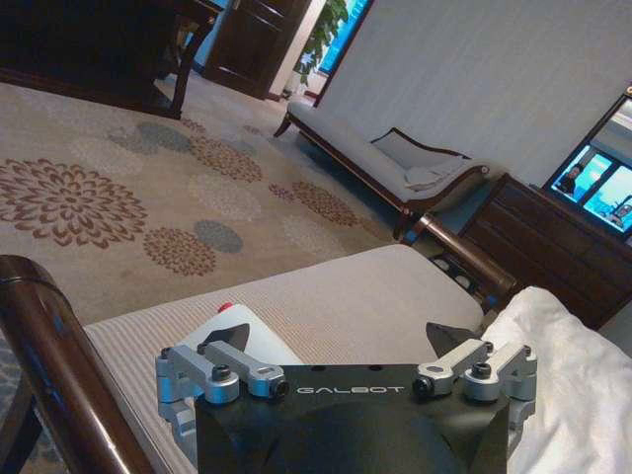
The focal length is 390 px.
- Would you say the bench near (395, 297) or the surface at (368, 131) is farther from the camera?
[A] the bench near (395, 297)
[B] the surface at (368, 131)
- B
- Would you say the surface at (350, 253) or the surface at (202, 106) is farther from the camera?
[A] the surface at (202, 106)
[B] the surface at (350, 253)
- A
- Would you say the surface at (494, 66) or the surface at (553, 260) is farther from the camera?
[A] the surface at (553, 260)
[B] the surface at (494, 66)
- B
